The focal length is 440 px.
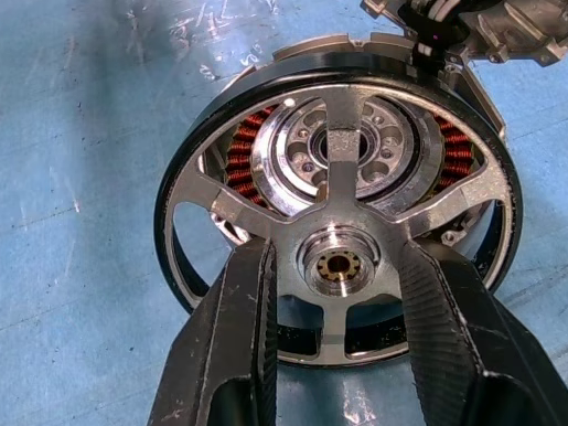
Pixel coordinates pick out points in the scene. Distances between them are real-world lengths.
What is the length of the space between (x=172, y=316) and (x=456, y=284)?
0.313 ft

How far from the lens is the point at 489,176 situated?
0.092 meters

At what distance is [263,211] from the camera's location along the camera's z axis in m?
0.099

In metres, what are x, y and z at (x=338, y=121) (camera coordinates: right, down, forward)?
(0.011, -0.018, 0.087)

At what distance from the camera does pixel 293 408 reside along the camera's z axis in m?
0.119

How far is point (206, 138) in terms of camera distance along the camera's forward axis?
0.290ft

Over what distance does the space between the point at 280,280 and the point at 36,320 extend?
96 mm

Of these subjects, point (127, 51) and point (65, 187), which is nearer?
point (65, 187)

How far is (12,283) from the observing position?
0.513ft

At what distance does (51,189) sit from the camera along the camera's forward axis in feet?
0.583

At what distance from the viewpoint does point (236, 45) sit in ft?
0.699

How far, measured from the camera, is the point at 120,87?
0.678ft

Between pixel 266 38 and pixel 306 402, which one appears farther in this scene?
pixel 266 38

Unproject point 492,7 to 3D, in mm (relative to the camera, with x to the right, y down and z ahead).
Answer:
(45, -45, 93)

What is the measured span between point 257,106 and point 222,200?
24 mm

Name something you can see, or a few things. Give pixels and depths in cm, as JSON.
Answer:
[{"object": "spoked rotor", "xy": [336, 264], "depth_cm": 10.4}]

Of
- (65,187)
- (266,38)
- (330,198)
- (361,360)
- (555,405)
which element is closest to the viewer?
(555,405)

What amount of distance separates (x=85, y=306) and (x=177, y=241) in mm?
61
